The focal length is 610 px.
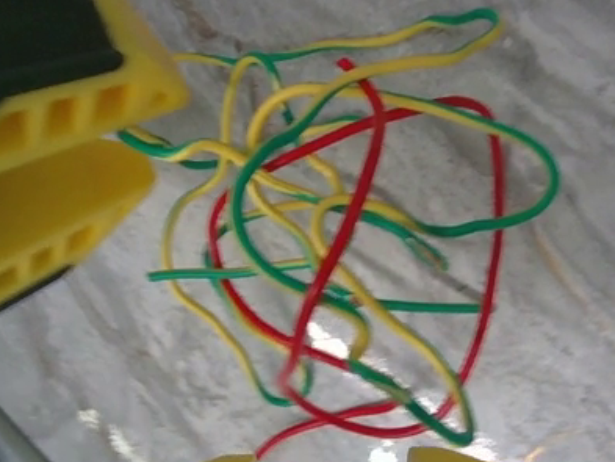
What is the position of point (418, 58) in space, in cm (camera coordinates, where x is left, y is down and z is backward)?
(-3.2, -4.9, -17.5)

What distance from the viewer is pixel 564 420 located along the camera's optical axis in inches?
6.24

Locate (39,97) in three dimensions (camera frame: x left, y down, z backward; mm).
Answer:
(48, -24, -110)

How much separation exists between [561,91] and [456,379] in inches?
3.21

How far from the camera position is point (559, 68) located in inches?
6.18

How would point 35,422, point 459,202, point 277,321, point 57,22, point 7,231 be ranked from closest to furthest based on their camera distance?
1. point 57,22
2. point 7,231
3. point 459,202
4. point 277,321
5. point 35,422

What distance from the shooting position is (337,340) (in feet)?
0.627

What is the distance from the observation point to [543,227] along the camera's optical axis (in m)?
0.160

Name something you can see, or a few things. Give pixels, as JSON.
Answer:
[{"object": "cables", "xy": [356, 232]}]

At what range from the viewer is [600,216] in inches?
6.02

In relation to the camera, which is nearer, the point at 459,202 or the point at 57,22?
the point at 57,22

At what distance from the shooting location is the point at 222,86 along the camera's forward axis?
210mm

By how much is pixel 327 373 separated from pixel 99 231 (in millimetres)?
82

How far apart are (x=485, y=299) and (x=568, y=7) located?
79mm

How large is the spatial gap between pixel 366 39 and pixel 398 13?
0.038 feet

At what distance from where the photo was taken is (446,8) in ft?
0.562

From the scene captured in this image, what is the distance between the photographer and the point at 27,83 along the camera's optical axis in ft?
0.349

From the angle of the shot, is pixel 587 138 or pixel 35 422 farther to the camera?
pixel 35 422
